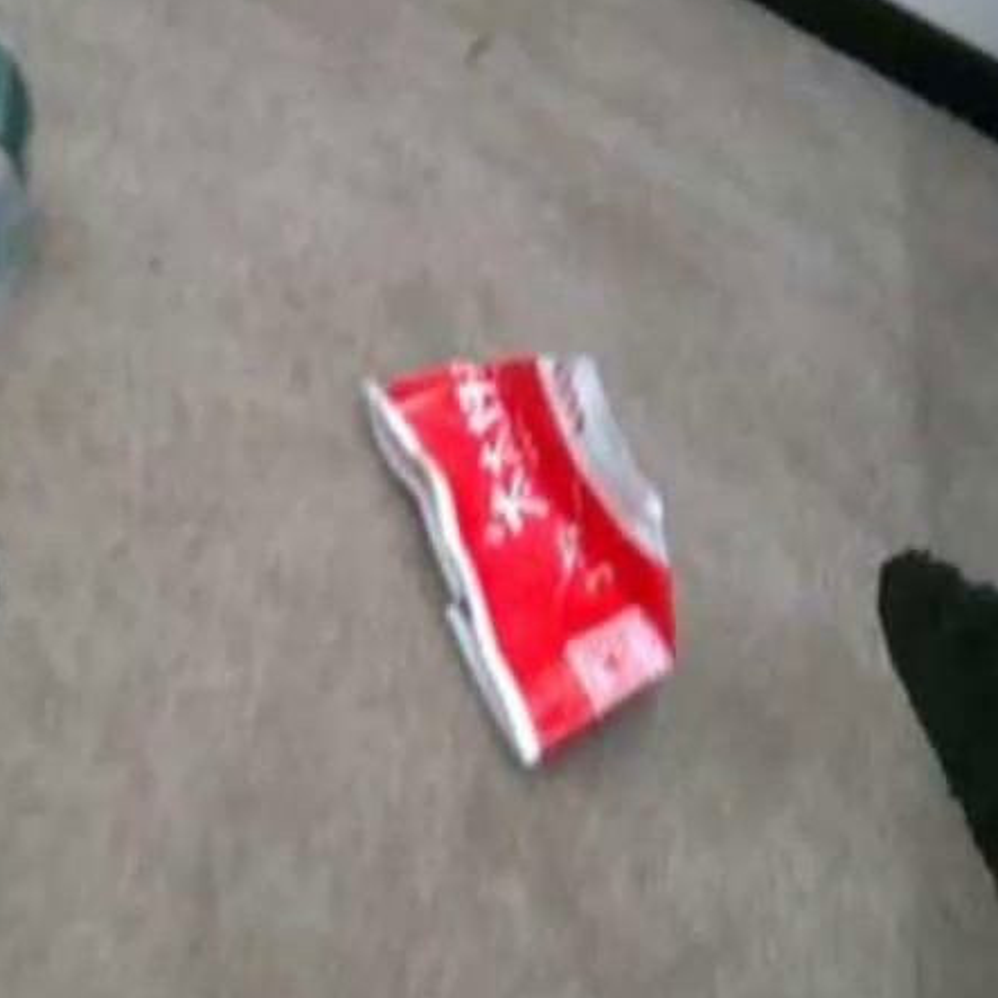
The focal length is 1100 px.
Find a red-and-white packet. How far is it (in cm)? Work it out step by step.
Location: (544, 514)
Opposite edges: (476, 363), (613, 708)
Size in the image = sqrt((613 - 476)^2 + (708 - 363)^2) = 371 px
True size: about 14.2 cm
Distance = focal length * true size / size in the image = 1100 * 14.2 / 371 = 42.1 cm
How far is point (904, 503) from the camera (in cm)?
59.1
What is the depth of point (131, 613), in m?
0.39
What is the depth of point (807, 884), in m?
0.41
